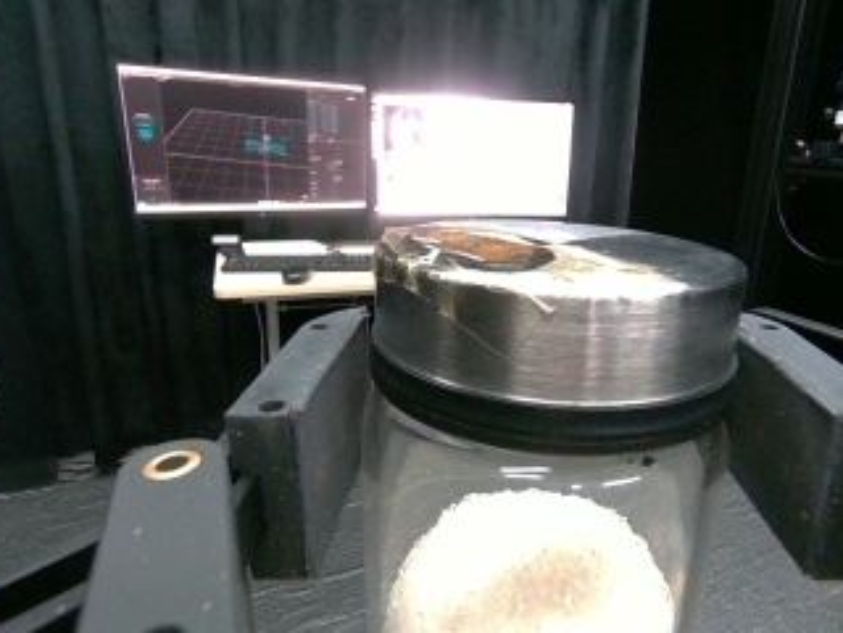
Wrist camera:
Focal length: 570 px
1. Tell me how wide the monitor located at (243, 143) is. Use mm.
397 millimetres
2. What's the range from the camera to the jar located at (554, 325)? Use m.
0.07 metres
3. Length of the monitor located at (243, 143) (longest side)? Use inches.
27 inches
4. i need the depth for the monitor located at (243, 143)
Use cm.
171 centimetres
